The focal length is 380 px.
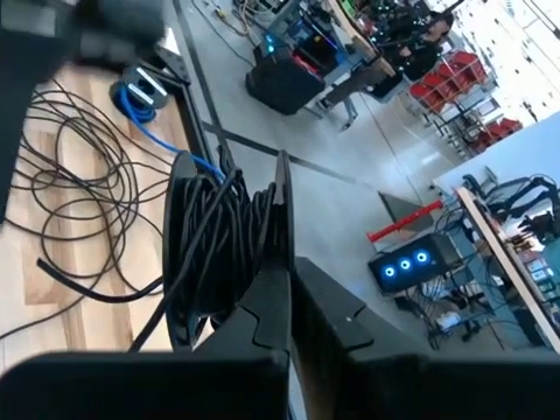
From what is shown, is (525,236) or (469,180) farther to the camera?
(469,180)

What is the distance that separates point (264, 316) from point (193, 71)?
2.479 m

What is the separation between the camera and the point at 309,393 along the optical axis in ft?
0.260

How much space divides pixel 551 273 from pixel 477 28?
12.640 feet

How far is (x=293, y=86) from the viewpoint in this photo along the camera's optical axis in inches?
113.11

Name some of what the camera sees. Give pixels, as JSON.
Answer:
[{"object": "coil", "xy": [219, 235]}]

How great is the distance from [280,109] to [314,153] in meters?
0.452

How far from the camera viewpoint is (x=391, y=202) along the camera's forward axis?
13.029ft

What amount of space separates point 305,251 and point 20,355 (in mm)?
2018

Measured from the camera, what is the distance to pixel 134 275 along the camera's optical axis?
36.7 cm

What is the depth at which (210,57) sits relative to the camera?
2600mm

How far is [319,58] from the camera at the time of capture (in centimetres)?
311.6

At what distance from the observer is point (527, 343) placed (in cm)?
281.9

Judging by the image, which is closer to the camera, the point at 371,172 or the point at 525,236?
the point at 525,236

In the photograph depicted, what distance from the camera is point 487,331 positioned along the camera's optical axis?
364.8 centimetres

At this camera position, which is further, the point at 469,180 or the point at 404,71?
the point at 469,180

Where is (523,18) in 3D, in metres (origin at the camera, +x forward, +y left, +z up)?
(4.827, -3.002, 2.379)

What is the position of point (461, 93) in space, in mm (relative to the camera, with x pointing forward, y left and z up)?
(5415, -2525, 1626)
